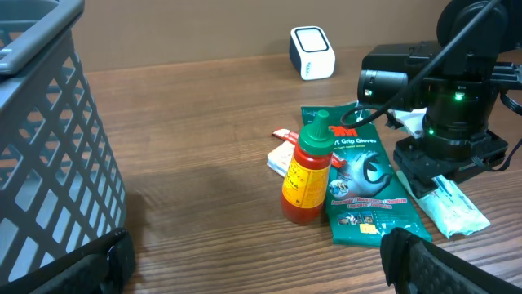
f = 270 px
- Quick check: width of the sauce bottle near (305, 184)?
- Edge to edge, the sauce bottle near (305, 184) spans 1.8 in.
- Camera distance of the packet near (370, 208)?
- From the lens, the packet near (370, 208) is about 15.2 in away.
